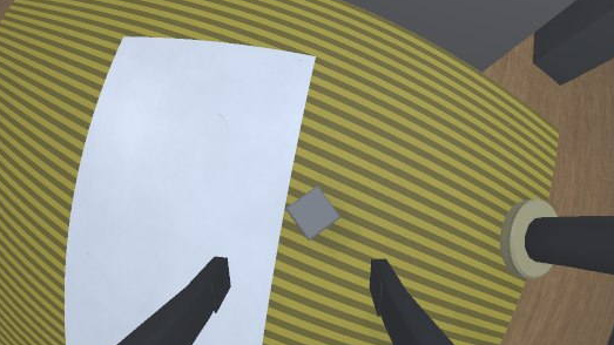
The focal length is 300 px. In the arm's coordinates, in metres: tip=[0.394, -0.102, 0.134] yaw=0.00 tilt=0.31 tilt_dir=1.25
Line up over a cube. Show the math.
Cube: pixel (312, 212)
Going straight down, the gripper lands at: (294, 248)
Error right in the picture ≈ 0.014 m
Error up in the picture ≈ 0.031 m
Picture right, in the arm's axes = (cos(yaw), sin(yaw)) = (cos(0.00), sin(0.00)) = (1.000, 0.000)
Picture up, in the arm's axes = (-sin(yaw), cos(yaw)) = (0.000, 1.000)
Move = error right · picture right + error up · picture up = 0.014 · (1.000, 0.000) + 0.031 · (0.000, 1.000) = (0.014, 0.031) m
New position = tip + move = (0.394, -0.102) + (0.014, 0.031) = (0.408, -0.071) m
Length of the move = √(0.014² + 0.031²) = 0.034 m
Lined up to begin with (within 0.02 m)? 0.034 ≥ 0.02, so no
